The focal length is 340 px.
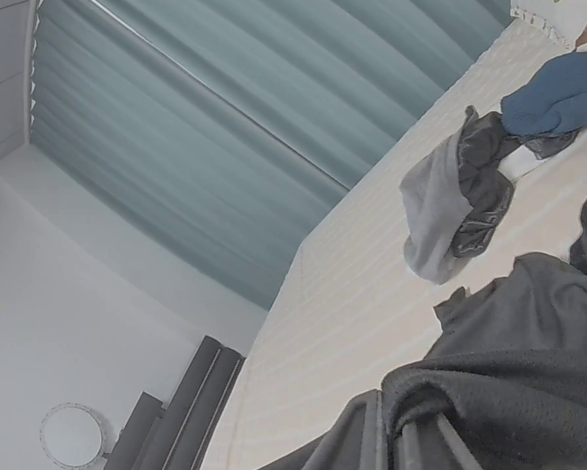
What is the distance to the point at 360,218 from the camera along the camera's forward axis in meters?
1.135

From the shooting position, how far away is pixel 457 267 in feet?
1.558

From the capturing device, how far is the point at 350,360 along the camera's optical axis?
0.617m

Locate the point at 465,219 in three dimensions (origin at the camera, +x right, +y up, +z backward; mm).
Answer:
(254, 22, -458)

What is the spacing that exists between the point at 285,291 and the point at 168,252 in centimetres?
185.5

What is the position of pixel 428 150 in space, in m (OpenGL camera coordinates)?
(0.388, 0.249, -0.911)

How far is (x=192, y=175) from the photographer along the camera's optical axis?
2.314m

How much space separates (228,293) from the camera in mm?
3094

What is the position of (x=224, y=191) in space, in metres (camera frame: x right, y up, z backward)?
(-0.470, 0.284, -2.306)

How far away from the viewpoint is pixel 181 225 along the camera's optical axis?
2.726 m

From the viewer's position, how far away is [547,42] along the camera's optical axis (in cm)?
55.8

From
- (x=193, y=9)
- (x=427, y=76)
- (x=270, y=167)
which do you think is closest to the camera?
(x=427, y=76)

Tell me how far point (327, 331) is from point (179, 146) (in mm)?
1807

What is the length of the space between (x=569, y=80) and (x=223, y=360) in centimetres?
291.8

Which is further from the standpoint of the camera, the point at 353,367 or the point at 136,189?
the point at 136,189

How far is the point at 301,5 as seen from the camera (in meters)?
1.385

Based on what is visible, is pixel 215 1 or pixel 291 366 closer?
pixel 291 366

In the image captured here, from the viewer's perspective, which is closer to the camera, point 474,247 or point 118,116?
point 474,247

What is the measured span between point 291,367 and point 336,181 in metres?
1.262

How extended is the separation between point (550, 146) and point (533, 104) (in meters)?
0.070

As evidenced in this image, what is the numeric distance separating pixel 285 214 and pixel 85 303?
1964 mm

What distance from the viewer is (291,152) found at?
6.291 ft

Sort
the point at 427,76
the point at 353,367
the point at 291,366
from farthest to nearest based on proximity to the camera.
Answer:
the point at 427,76
the point at 291,366
the point at 353,367
